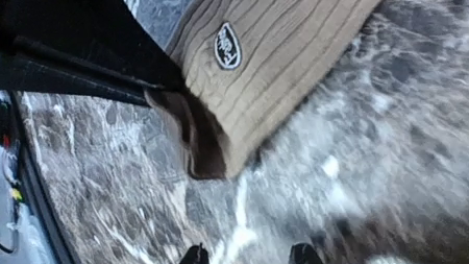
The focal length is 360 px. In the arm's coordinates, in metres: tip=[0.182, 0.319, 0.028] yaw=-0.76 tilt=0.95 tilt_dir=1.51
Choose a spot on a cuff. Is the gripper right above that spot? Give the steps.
Cuff: at (199, 138)
Where the gripper would land: (292, 248)
Gap right in the picture ≈ -0.036 m
Gap up in the picture ≈ 0.038 m
Picture right, in the arm's axes = (cos(yaw), sin(yaw)) = (cos(-0.76), sin(-0.76)) = (0.725, -0.689)
Picture up, in the arm's axes = (-sin(yaw), cos(yaw)) = (0.689, 0.725)
Move = gap right × picture right + gap up × picture up = -0.036 × (0.725, -0.689) + 0.038 × (0.689, 0.725) = (0.000, 0.052) m
Target = tip + move = (0.182, 0.319) + (0.000, 0.052) = (0.182, 0.371) m
Length of the move = √(0.000² + 0.052²) = 0.052 m
Lined up (within 0.02 m)? 0.052 ≥ 0.02, so no
